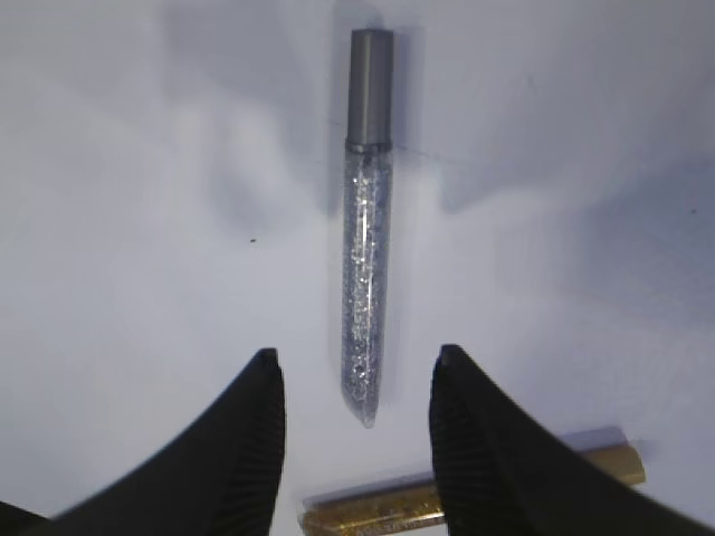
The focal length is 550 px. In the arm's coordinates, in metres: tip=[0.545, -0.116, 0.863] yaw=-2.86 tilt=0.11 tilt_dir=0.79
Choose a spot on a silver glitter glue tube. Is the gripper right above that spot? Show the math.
Silver glitter glue tube: pixel (364, 258)
Where the gripper would land: (367, 247)
Gap right in the picture ≈ -0.001 m
Gap up in the picture ≈ -0.004 m
Picture right, in the arm's axes = (cos(yaw), sin(yaw)) = (cos(-2.86), sin(-2.86)) = (-0.961, -0.278)
Picture up, in the arm's axes = (-sin(yaw), cos(yaw)) = (0.278, -0.961)
Move = gap right × picture right + gap up × picture up = -0.001 × (-0.961, -0.278) + (-0.004) × (0.278, -0.961) = (0.000, 0.004) m
Target = tip + move = (0.545, -0.116) + (0.000, 0.004) = (0.545, -0.112) m
Distance to move = √(0.000² + 0.004²) = 0.004 m
Lined up (within 0.02 m)? 0.004 < 0.02, so yes
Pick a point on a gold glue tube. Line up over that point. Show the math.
Gold glue tube: pixel (400, 509)
Where the gripper would land: (367, 247)
Gap right in the picture ≈ 0.014 m
Gap up in the picture ≈ -0.108 m
Picture right, in the arm's axes = (cos(yaw), sin(yaw)) = (cos(-2.86), sin(-2.86)) = (-0.961, -0.278)
Picture up, in the arm's axes = (-sin(yaw), cos(yaw)) = (0.278, -0.961)
Move = gap right × picture right + gap up × picture up = 0.014 × (-0.961, -0.278) + (-0.108) × (0.278, -0.961) = (-0.043, 0.100) m
Target = tip + move = (0.545, -0.116) + (-0.043, 0.100) = (0.502, -0.016) m
Distance to move = √((-0.043)² + 0.100²) = 0.109 m
Already lined up (within 0.02 m)? 0.109 ≥ 0.02, so no
